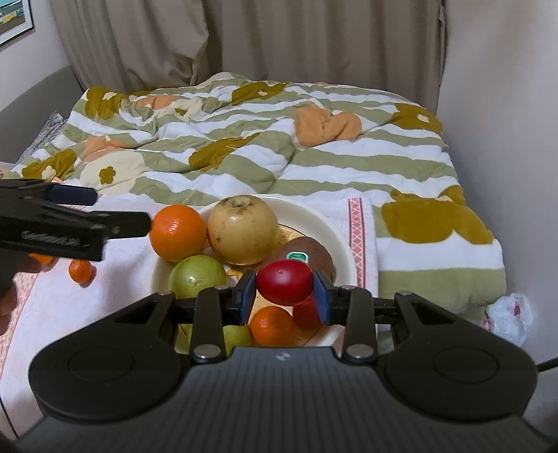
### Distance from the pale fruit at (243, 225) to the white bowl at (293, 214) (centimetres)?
roughly 7.1 centimetres

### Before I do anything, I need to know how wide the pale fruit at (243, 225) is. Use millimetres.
About 68 millimetres across.

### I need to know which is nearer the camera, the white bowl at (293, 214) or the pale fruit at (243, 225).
The pale fruit is nearer the lens.

